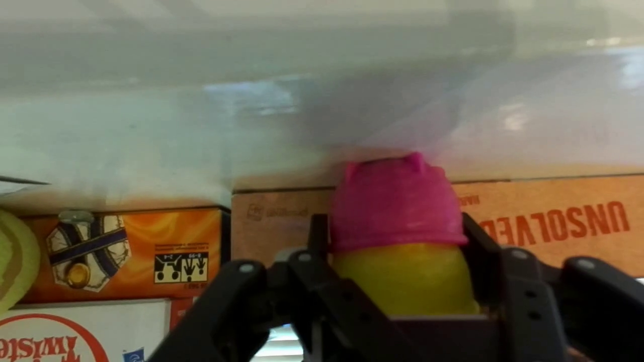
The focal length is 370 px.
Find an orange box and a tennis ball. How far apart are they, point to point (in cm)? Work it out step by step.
Orange box: at (137, 255), depth ≈ 22.5 cm
Tennis ball: at (18, 243), depth ≈ 19.4 cm
Difference across the image ≈ 4.8 cm
Depth difference = 22.5 − 19.4 = 3.1 cm
Straight-line distance = √(difference across the image² + depth difference²) = √(4.8² + 3.1²) = 5.7 cm
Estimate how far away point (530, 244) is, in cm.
18.5
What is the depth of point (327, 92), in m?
0.092
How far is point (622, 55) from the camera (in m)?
0.083
